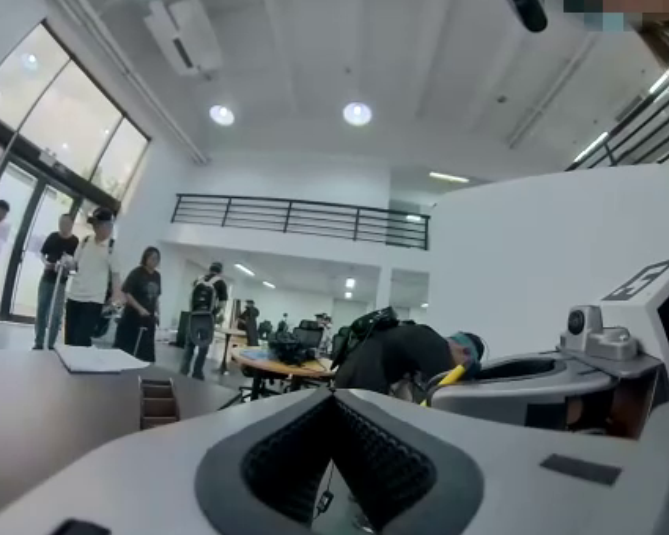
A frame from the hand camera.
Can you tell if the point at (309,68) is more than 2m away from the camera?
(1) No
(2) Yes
(2)
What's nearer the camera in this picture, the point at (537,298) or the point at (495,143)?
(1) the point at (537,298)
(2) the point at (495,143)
(1)
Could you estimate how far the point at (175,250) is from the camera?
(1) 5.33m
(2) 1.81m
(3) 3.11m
(1)
